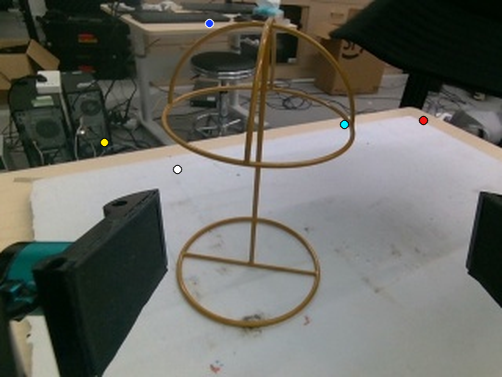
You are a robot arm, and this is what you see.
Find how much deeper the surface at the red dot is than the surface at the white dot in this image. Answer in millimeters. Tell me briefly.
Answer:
Roughly 270mm farther from the camera.
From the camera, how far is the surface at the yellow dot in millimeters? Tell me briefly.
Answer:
I'd estimate 1717mm.
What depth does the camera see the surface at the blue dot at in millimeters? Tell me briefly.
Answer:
The camera is 1563mm from the surface at the blue dot.
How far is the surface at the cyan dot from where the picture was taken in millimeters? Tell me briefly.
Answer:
Approximately 731mm.
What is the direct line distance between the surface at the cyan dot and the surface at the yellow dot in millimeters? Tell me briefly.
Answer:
Estimated: 1347mm.
